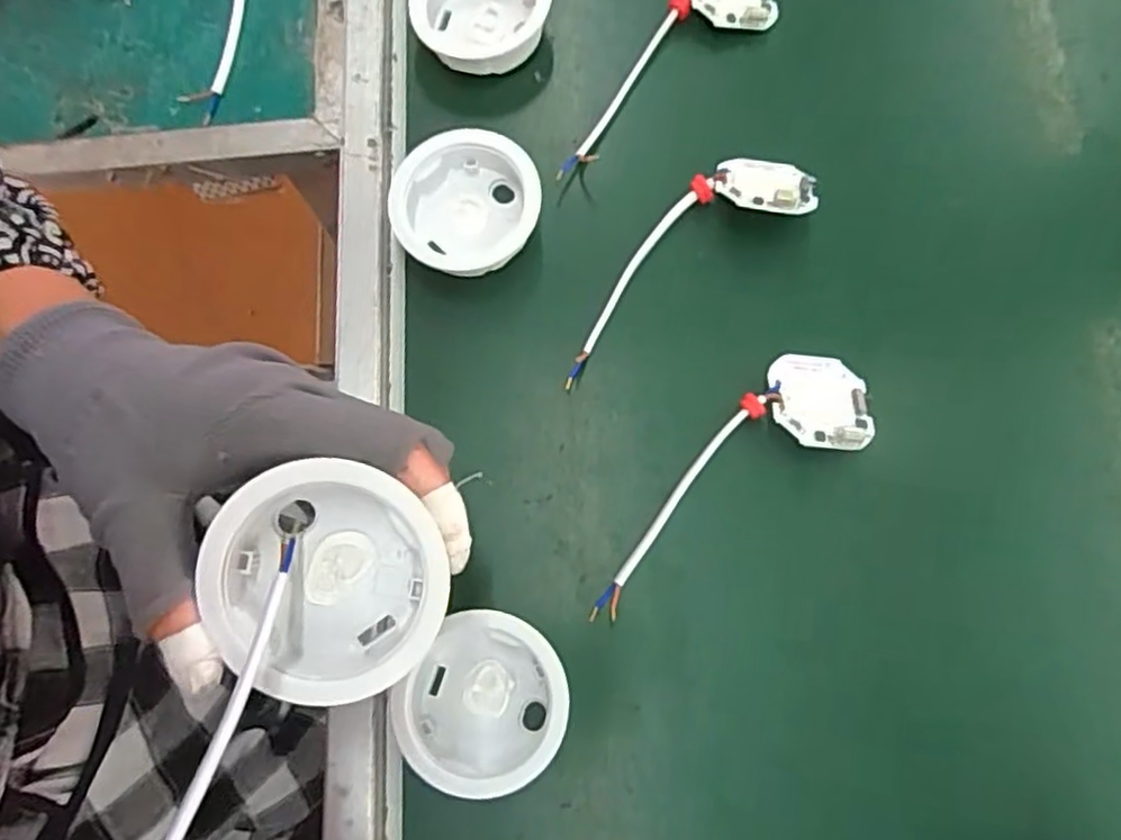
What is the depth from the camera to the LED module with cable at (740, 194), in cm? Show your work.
Opposite edges: (565, 381), (817, 196)
True size across the line of sight: about 14.9 cm
Size in pixels = sqrt((817 - 565)^2 + (381 - 196)^2) = 313 px
Focal length: about 760 px
Distance = focal length * true size / size in pixels = 760 * 14.9 / 313 = 36.2 cm
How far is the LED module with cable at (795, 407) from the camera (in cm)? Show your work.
Opposite edges: (591, 617), (875, 421)
True size across the line of sight: about 15.5 cm
Size in pixels = sqrt((875 - 591)^2 + (617 - 421)^2) = 345 px
Distance = focal length * true size / size in pixels = 760 * 15.5 / 345 = 34.1 cm
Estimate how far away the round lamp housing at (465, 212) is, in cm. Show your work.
Opposite edges: (387, 202), (542, 202)
True size across the line of sight: about 7.6 cm
Size in pixels = 542 - 387 = 155 px
Distance = focal length * true size / size in pixels = 760 * 7.6 / 155 = 37.3 cm
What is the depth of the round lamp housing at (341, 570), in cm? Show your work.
Opposite edges: (195, 583), (450, 583)
True size across the line of sight: about 8.1 cm
Size in pixels = 450 - 195 = 255 px
Distance = focal length * true size / size in pixels = 760 * 8.1 / 255 = 24.1 cm
